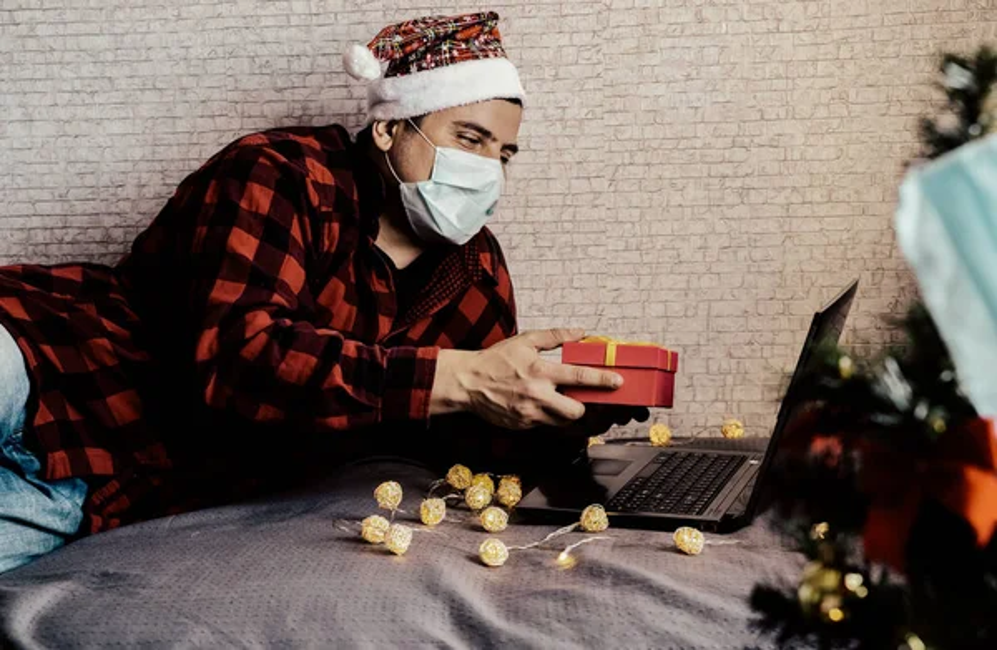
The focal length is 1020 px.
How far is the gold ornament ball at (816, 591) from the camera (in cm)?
47.5
